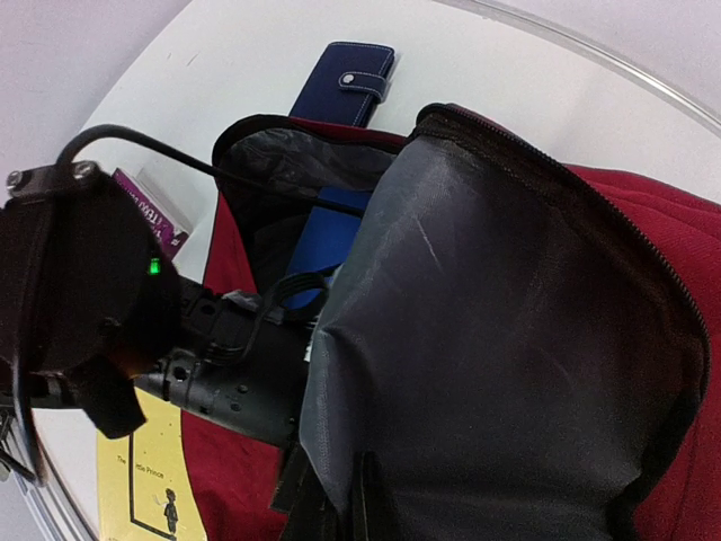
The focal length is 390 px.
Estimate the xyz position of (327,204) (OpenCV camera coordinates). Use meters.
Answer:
(-0.018, -0.048, 0.275)

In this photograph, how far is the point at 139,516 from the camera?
0.274 m

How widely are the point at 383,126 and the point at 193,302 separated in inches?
9.50

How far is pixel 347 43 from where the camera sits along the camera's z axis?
1.110 feet

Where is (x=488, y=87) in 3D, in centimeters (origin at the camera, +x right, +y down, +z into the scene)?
(12.0, -16.2, 30.3)

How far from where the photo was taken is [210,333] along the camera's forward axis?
0.141 metres

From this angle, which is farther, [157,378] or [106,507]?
[106,507]

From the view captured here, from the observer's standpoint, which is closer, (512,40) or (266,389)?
(266,389)

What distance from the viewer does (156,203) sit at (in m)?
0.358

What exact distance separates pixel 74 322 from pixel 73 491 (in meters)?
0.433

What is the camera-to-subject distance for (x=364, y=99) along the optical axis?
1.028ft

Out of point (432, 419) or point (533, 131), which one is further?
point (533, 131)

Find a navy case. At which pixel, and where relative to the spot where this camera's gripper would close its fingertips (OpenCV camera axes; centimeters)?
(344, 81), offset (-1.0, -22.0, 22.5)

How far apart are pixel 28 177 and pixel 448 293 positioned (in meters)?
0.142

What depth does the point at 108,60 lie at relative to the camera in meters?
0.479

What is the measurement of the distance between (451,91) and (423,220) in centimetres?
23.7

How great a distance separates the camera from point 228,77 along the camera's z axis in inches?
15.86

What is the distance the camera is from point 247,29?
1.388 feet
